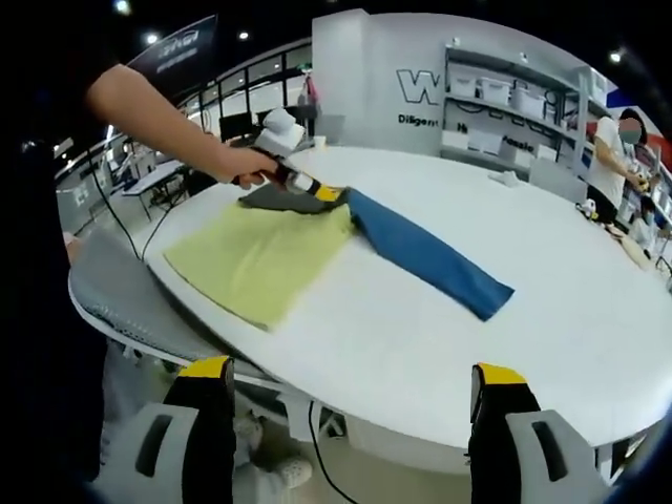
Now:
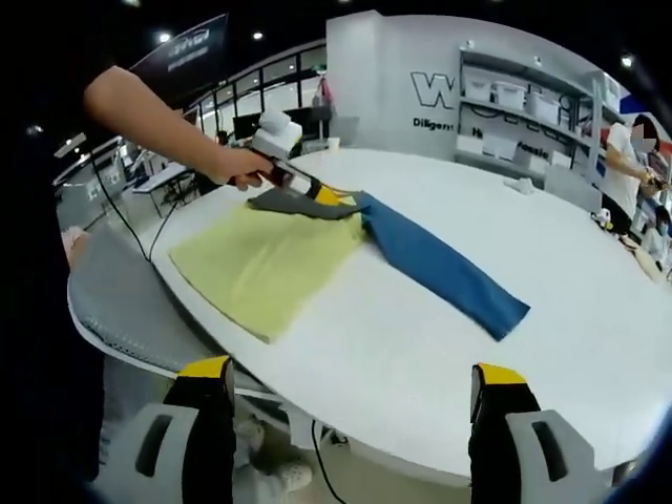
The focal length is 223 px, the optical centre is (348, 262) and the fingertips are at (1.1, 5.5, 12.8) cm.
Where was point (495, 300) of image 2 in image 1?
[480, 285]
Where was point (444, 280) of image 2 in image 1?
[432, 268]
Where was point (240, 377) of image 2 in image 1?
[240, 364]
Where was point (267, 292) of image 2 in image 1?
[263, 284]
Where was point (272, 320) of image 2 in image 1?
[270, 311]
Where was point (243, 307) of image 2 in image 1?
[240, 299]
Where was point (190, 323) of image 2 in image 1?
[188, 319]
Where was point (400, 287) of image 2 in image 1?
[390, 276]
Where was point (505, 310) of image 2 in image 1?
[490, 294]
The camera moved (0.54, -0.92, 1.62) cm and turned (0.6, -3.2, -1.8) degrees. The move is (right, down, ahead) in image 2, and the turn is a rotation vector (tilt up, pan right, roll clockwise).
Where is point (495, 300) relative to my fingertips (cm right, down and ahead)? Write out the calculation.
Match in image 1: (480, 285)
Lens distortion: too large to triangulate
Estimated depth ~ 25.1 cm
Right of the camera ~ 19.8 cm
Down from the camera ~ 5.2 cm
Offset = (right, down, depth) - fingertips = (19.8, 5.2, 25.1) - (1.1, 5.5, 12.8) = (18.7, -0.3, 12.3) cm
Between the fingers? no
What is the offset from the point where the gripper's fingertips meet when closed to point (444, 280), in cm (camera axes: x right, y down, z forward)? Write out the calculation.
Match in image 1: (432, 268)
Lens distortion: small
Without the rotation = (432, 268) rotated by (-0.6, 3.2, 1.8) degrees = (446, 273)
Disparity in y = 273 - 280 = -7 px, too small to triangulate
Estimated depth ~ 28.8 cm
Right of the camera ~ 13.3 cm
Down from the camera ~ 2.6 cm
Offset = (right, down, depth) - fingertips = (13.3, 2.6, 28.8) - (1.1, 5.5, 12.8) = (12.2, -2.9, 16.0) cm
Between the fingers? no
